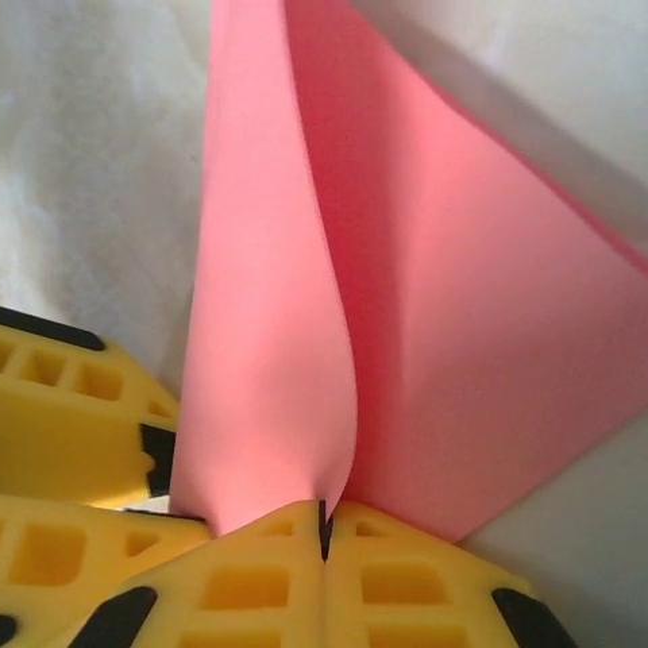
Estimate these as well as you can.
lateral correction for the paper at (471, 353)	right
Camera frame vertical offset sign from the gripper axis for the paper at (471, 353)	up
the paper at (471, 353) z distance from camera	6.7 cm
